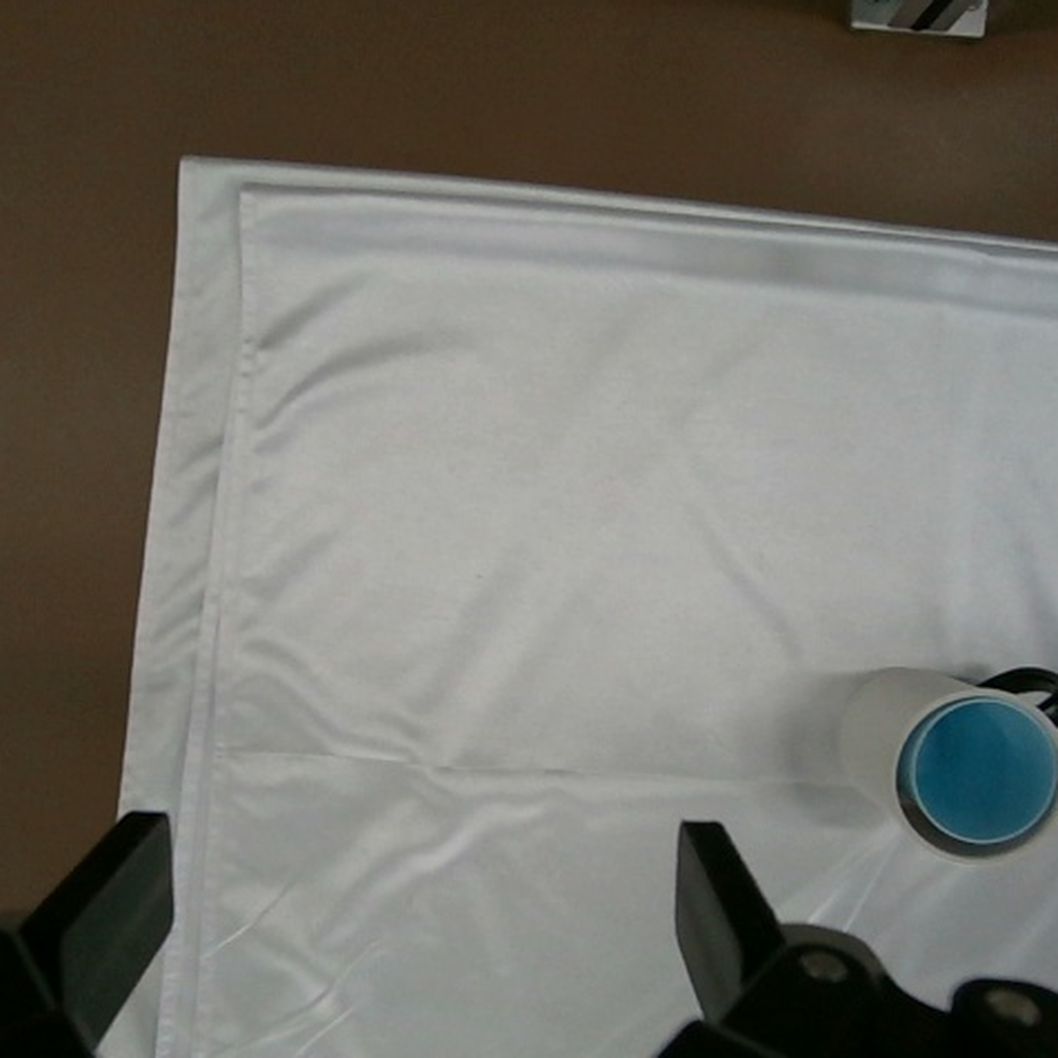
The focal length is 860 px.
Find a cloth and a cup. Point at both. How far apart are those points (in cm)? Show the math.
Cloth: at (559, 492), depth ≈ 53.8 cm
Cup: at (959, 759), depth ≈ 51.1 cm
Difference across the image ≈ 28.7 cm
Depth difference = 53.8 - 51.1 = 2.7 cm
Straight-line distance = √(difference across the image² + depth difference²) = √(28.7² + 2.7²) = 28.8 cm
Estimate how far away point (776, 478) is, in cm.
53.3
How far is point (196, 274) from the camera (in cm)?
54.3
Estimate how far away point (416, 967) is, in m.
0.549
